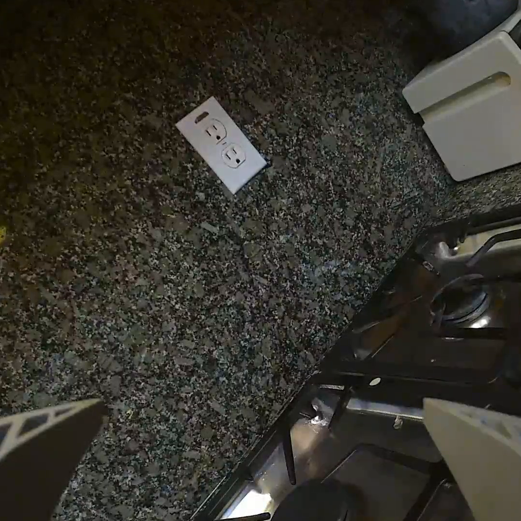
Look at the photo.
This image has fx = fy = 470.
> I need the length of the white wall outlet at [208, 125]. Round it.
0.11 m.
